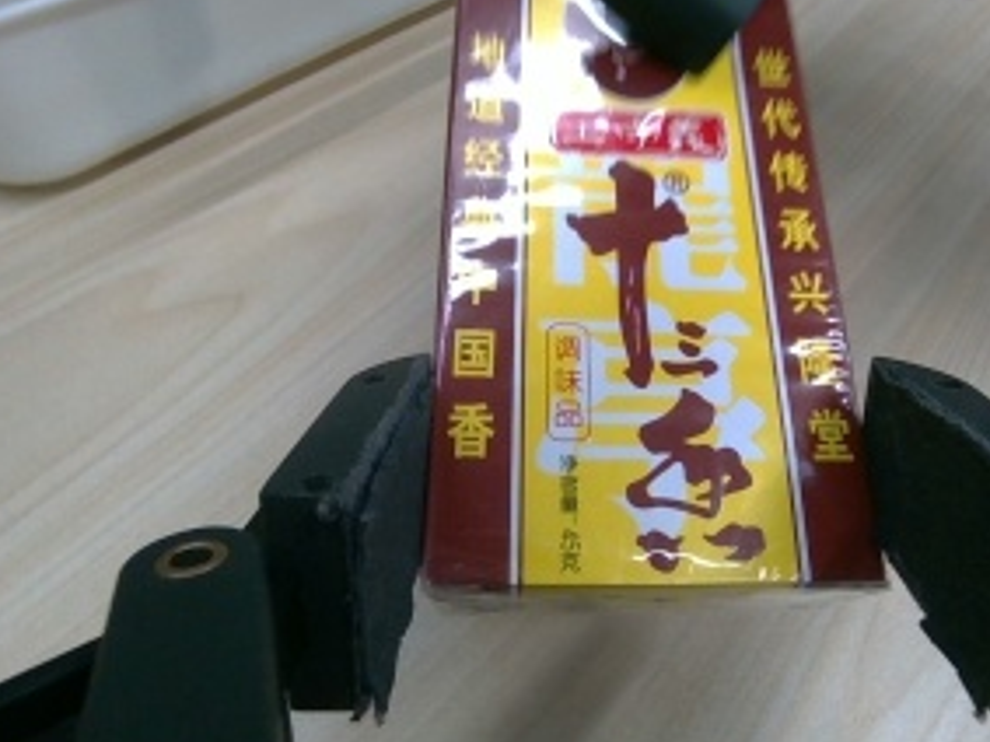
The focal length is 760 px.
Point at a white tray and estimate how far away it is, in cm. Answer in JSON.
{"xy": [36, 78], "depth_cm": 17.3}
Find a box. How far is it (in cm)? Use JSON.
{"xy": [648, 442], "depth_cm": 8.6}
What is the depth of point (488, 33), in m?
0.110
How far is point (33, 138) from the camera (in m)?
0.183
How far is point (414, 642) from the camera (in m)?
0.146
